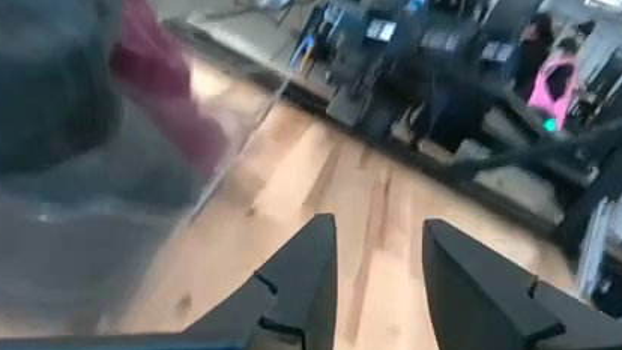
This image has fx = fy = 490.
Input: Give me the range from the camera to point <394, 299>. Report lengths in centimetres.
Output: 38.9 cm
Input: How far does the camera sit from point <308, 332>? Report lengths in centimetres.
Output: 6.5 cm
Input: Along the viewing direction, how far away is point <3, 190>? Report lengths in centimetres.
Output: 27.3 cm
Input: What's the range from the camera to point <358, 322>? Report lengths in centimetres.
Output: 35.4 cm
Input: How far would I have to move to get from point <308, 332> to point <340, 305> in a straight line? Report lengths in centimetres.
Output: 30.5 cm
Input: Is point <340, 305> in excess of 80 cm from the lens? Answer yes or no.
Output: No
